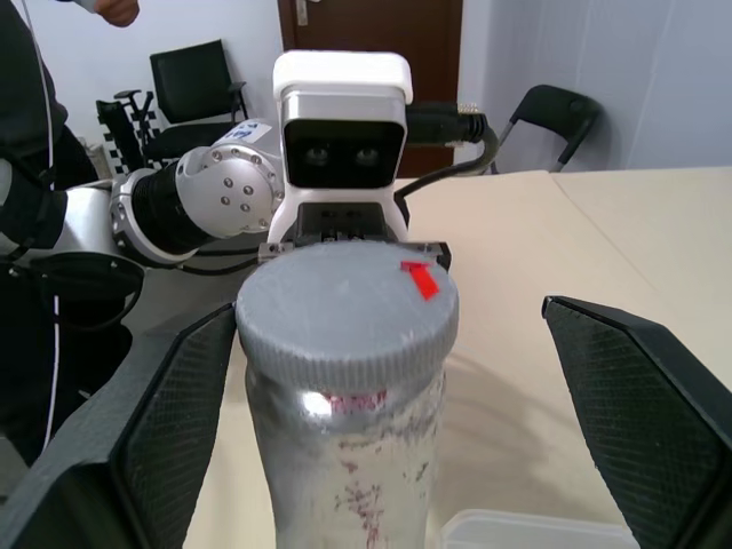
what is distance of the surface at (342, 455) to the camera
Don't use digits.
Eighty-six millimetres
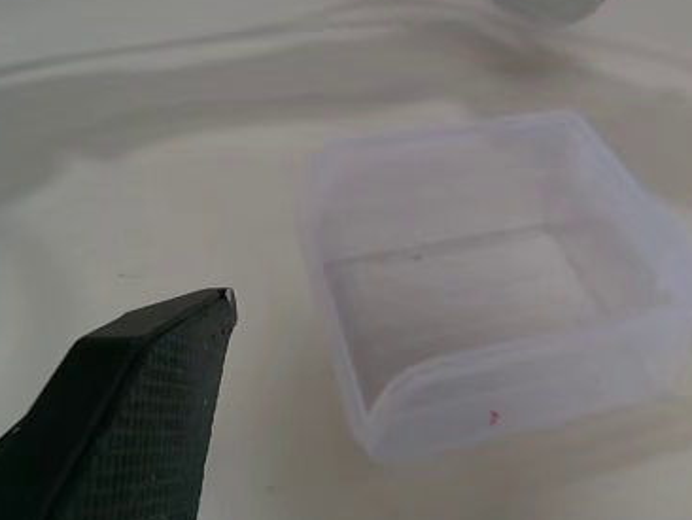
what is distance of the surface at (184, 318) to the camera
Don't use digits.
Eighty-six millimetres
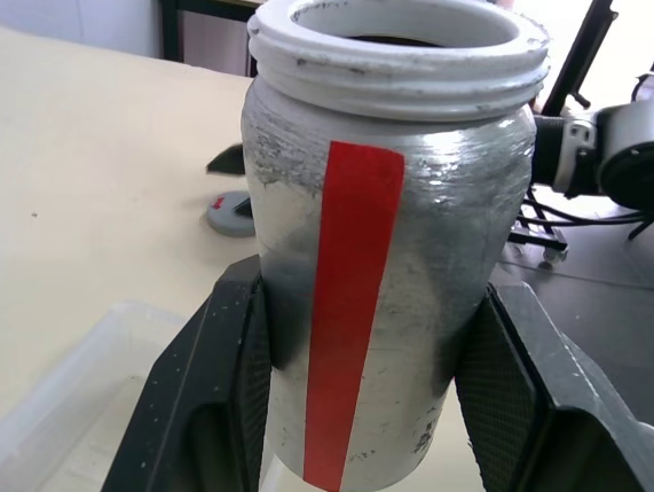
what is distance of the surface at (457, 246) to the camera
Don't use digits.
Sixty-three millimetres
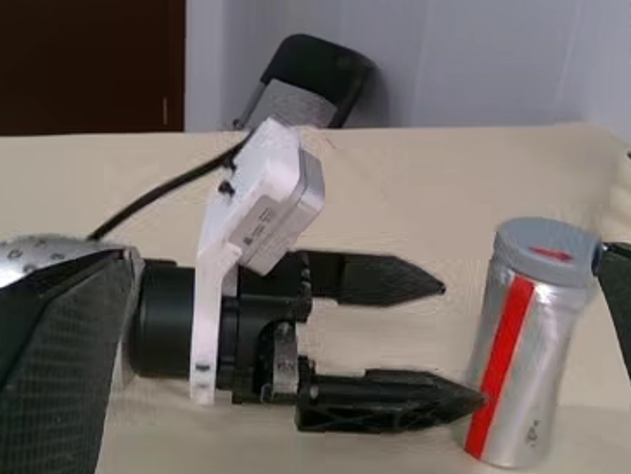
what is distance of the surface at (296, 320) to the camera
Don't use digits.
Two hundred eighty-five millimetres
